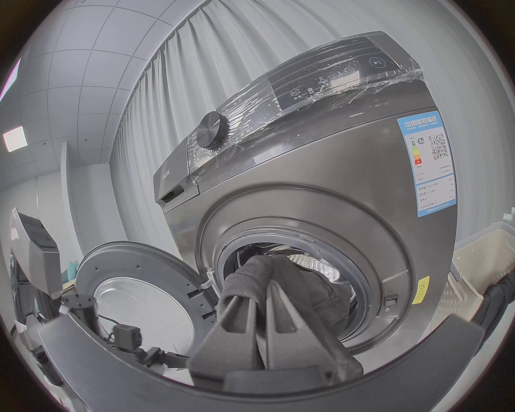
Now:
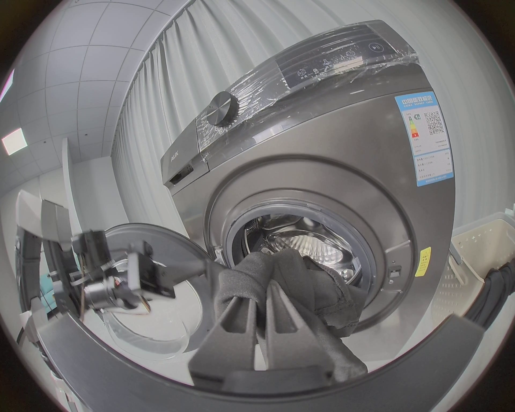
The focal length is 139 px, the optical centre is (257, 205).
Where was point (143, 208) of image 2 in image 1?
[138, 219]
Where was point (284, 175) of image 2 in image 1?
[276, 203]
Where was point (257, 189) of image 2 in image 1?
[247, 216]
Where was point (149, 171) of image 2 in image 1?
[145, 181]
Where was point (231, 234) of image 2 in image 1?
[222, 258]
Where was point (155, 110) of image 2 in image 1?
[154, 121]
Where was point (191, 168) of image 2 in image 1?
[182, 188]
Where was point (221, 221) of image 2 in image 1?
[213, 245]
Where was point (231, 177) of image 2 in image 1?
[221, 202]
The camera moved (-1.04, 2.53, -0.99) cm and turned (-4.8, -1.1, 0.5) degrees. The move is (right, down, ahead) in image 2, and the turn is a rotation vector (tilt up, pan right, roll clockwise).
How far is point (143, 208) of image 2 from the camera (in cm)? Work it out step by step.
Match in image 1: (138, 219)
Lens distortion: too large to triangulate
Depth by eye ≈ 175.9 cm
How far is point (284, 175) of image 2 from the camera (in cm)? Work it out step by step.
Match in image 1: (276, 203)
Lens distortion: small
Without the rotation = (276, 203) rotated by (4.8, 1.1, -0.5) degrees = (279, 191)
Parallax in y = 191 − 175 = 16 px
Pixels from centre = 191 − 205 = -14 px
Depth = (focal length × move down − pixels from centre × move ahead) / parallax = (139 × 2.53 − (-14) × (-0.99)) / 16 = (351.67 − 13.86) / 16 = 337.81 / 16 = 21.1 cm
